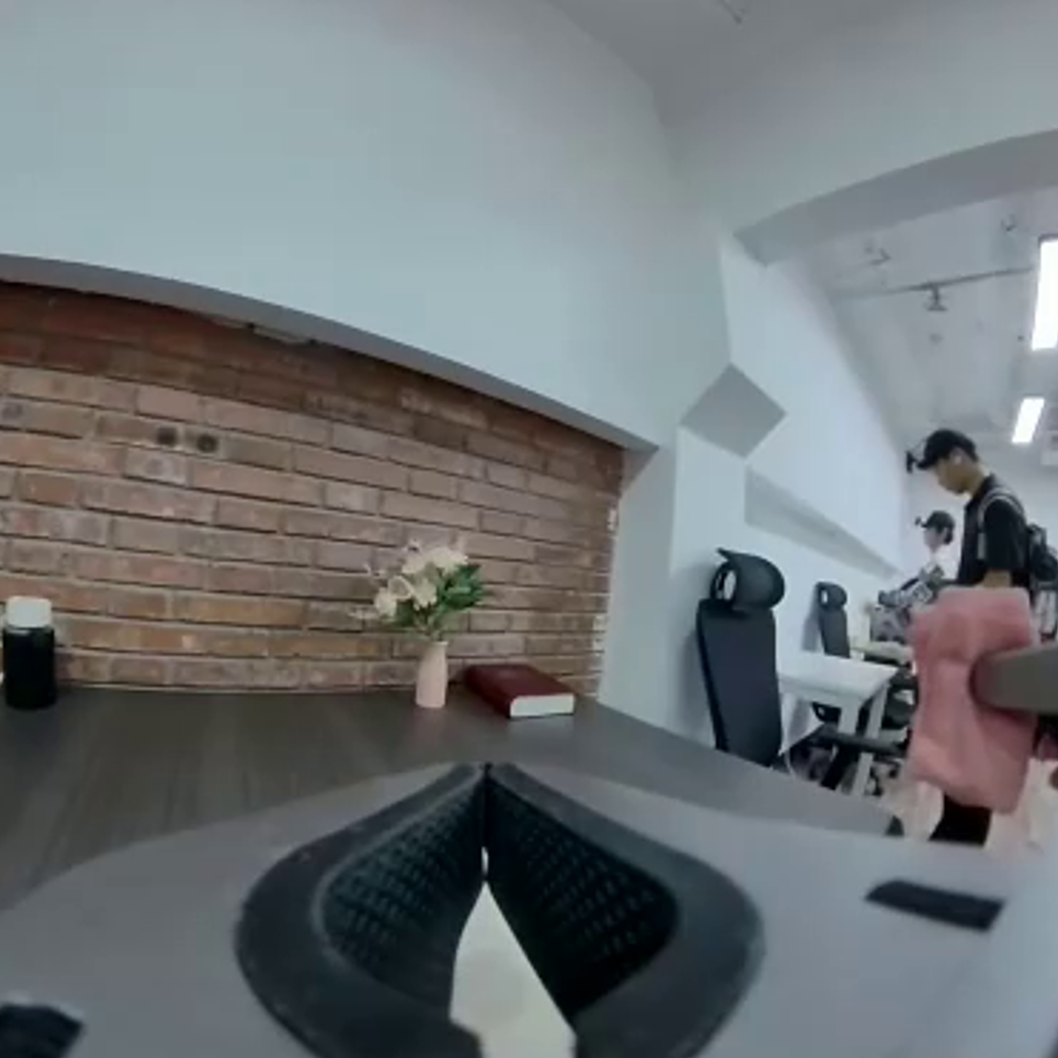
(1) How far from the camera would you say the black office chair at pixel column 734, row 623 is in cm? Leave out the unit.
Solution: 105.4
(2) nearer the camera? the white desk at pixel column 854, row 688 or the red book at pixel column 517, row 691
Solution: red book
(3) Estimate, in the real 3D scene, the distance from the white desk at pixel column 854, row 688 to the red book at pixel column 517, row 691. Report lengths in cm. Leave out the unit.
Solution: 132.3
